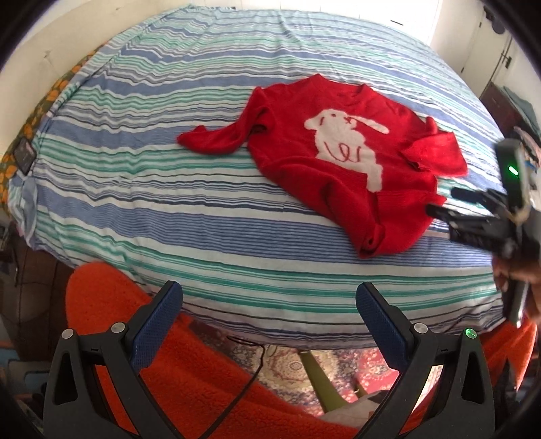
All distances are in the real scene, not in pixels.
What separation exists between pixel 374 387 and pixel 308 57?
1.147 metres

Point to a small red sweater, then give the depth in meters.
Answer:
(342, 159), 0.313 meters

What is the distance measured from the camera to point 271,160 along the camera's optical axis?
0.305 m

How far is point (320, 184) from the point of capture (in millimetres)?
264

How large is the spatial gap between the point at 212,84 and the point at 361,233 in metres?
0.485

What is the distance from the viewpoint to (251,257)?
0.256 m

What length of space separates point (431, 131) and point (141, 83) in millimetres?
792

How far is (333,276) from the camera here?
0.240 meters

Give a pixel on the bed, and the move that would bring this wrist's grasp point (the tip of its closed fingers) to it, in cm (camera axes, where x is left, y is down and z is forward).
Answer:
[169,209], offset (14.8, -5.5, 15.7)

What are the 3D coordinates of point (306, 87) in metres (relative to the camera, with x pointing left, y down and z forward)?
(-0.089, -0.313, 0.400)

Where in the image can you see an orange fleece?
(169, 355)

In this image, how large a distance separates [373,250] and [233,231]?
181mm

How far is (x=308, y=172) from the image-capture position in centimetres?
27.0

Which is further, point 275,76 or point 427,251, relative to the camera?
point 275,76

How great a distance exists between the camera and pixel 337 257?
0.820ft

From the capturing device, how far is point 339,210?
255 millimetres

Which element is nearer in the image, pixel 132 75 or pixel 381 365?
pixel 132 75

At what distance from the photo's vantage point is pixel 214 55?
0.508 m

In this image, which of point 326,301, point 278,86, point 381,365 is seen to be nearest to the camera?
point 326,301

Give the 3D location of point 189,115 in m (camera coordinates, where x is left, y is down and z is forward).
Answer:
(0.171, -0.233, 0.385)
